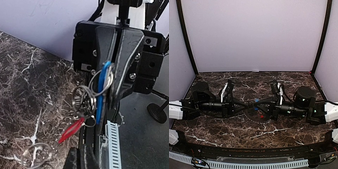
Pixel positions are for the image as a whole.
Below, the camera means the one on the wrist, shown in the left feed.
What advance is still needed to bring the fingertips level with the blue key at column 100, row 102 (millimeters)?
21mm
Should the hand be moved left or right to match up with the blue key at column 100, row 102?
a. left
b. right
b
